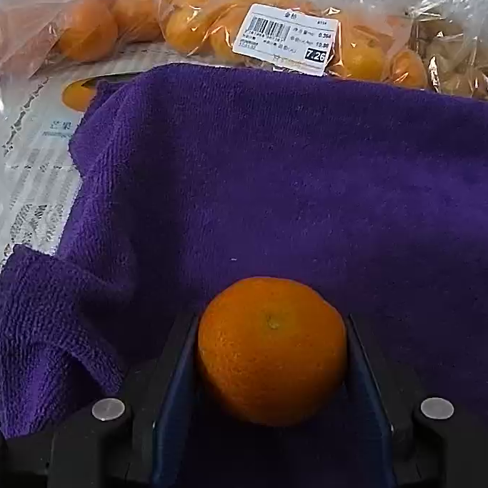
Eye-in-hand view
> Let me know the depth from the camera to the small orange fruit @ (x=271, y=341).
3.9 inches.
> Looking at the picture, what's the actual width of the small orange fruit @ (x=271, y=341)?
1.4 inches.
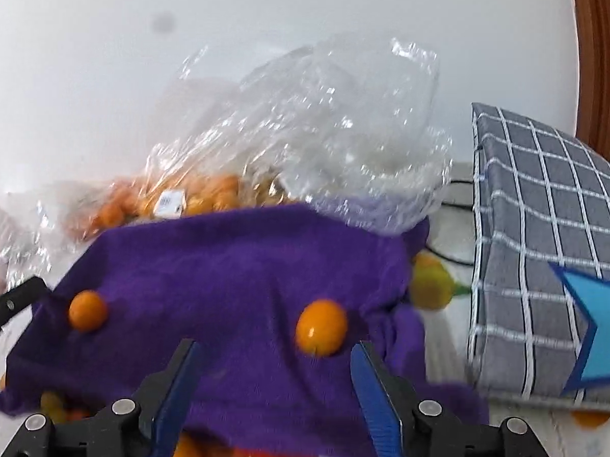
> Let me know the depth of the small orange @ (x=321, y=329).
7.3 inches.
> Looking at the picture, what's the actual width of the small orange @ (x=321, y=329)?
1.2 inches.
